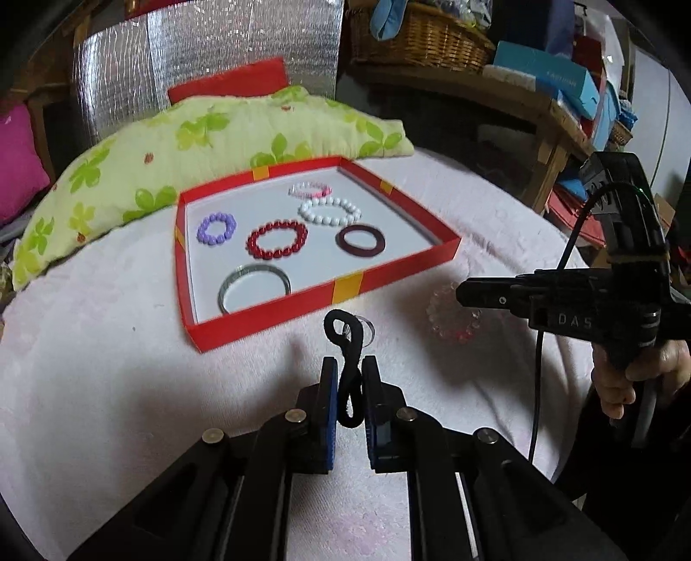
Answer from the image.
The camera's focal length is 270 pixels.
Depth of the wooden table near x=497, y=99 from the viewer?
Around 0.394m.
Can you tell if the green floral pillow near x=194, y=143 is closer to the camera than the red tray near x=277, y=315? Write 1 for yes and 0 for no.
0
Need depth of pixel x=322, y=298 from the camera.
The depth is 0.205m.
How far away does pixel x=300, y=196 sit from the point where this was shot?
About 0.335m from the camera.
